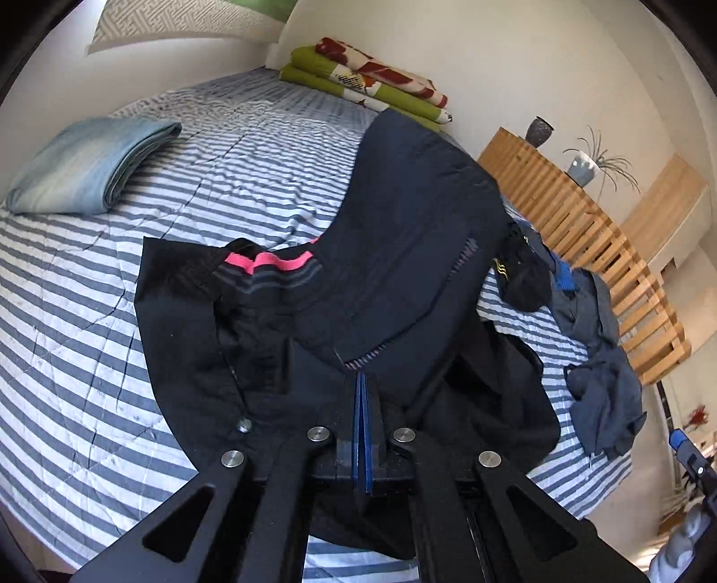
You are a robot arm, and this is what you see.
Q1. Hey, which is nearer the camera, the surface at column 250, row 217 or the surface at column 490, row 182?
[A] the surface at column 490, row 182 [B] the surface at column 250, row 217
A1. A

Q2. How far back from the lens is the surface at column 524, row 113?
[A] 0.603 meters [B] 0.897 meters [C] 1.333 meters
A2. C

Q3. Can you tell how far the surface at column 419, row 130 is from the camera?
[A] 0.169 meters [B] 0.101 meters
A3. A

